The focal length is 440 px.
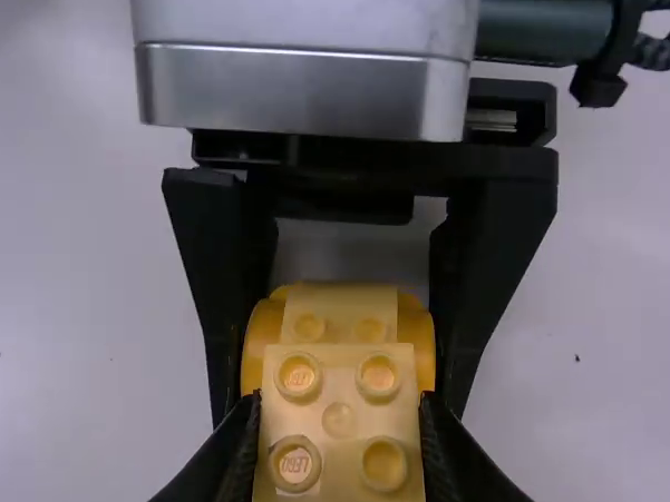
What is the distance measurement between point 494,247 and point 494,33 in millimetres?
50

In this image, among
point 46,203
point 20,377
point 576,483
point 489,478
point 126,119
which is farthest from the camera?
point 126,119

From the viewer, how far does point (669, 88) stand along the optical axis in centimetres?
22.1

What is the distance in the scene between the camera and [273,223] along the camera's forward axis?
0.17 metres

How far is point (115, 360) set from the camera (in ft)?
0.51

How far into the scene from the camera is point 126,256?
0.18 metres

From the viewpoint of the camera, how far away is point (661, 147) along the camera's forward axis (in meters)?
0.20

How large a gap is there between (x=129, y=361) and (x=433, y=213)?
0.13 m

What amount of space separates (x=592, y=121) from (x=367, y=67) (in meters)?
0.20

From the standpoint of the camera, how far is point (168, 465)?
0.452 feet

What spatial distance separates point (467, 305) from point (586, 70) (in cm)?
6.1

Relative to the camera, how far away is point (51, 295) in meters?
0.17

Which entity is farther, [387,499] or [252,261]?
[252,261]

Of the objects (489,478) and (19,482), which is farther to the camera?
(19,482)

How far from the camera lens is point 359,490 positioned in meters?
0.08

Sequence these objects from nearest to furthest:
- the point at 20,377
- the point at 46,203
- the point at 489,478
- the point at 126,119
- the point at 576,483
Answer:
1. the point at 489,478
2. the point at 576,483
3. the point at 20,377
4. the point at 46,203
5. the point at 126,119

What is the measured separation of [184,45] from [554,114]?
91 millimetres

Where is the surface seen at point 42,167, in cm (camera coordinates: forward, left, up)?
(20.4, 13.6, 3.9)

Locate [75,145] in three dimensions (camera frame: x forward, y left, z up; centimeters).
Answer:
(21.1, 12.5, 5.1)

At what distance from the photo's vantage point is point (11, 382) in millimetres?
153

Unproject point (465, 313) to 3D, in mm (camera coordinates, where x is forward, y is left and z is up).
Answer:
(116, -35, -17)

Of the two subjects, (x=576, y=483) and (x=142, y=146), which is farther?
(x=142, y=146)

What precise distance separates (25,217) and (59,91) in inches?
3.21
